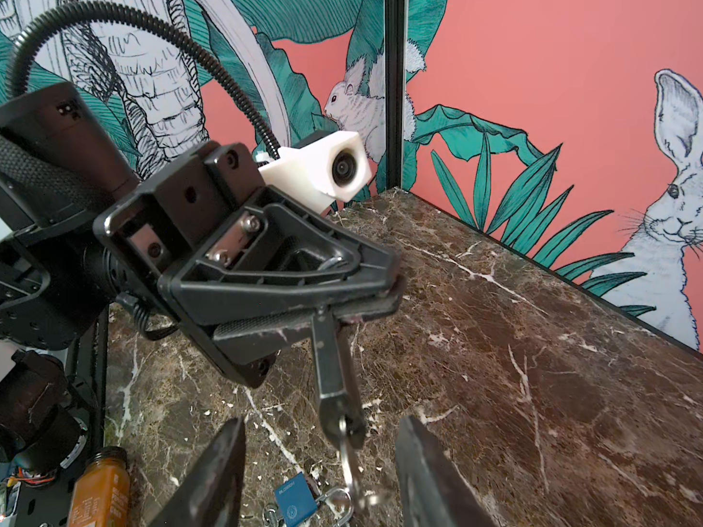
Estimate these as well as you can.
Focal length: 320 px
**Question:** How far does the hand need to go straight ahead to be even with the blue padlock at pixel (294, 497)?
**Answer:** About 13.0 centimetres.

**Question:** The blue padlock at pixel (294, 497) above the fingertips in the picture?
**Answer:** No.

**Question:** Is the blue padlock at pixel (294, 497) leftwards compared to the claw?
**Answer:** yes

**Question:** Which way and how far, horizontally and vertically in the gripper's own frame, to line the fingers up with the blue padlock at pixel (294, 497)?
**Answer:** Left 2.2 centimetres, then down 28.0 centimetres.

